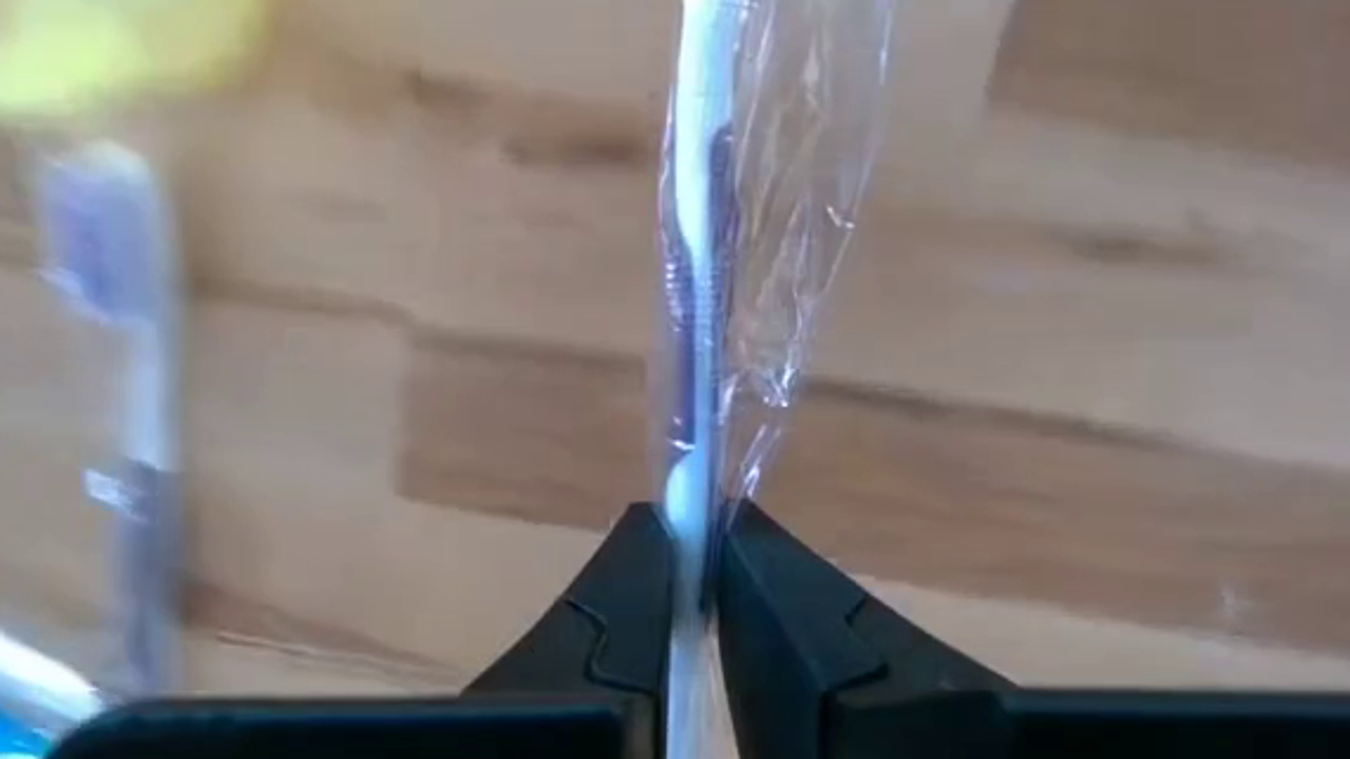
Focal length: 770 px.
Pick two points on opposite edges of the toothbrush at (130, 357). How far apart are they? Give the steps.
Actual size ~ 11.2 cm
Endpoints: (95, 144), (177, 636)
Apparent size = sqrt((177 - 95)**2 + (636 - 144)**2) = 499 px
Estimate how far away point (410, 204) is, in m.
0.15
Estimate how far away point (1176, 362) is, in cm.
15.3
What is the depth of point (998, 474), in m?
0.16
